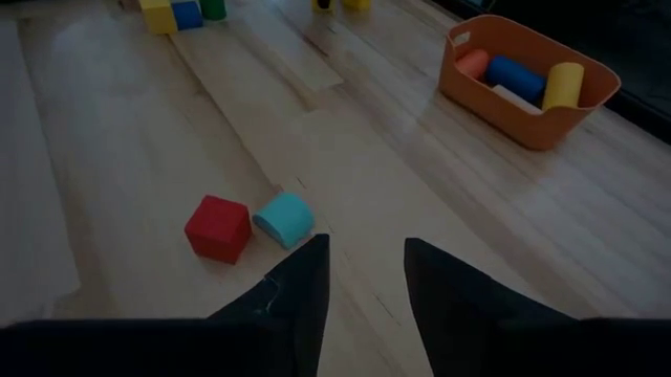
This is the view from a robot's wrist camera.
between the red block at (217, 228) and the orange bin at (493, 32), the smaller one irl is the red block.
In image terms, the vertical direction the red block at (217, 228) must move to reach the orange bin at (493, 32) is up.
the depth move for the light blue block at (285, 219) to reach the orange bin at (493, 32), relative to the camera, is farther
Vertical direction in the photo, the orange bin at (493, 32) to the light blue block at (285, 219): down.
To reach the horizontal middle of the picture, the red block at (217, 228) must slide right.
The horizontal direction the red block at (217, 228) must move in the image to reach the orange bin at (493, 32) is right.
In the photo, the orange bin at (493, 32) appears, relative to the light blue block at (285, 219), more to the right.
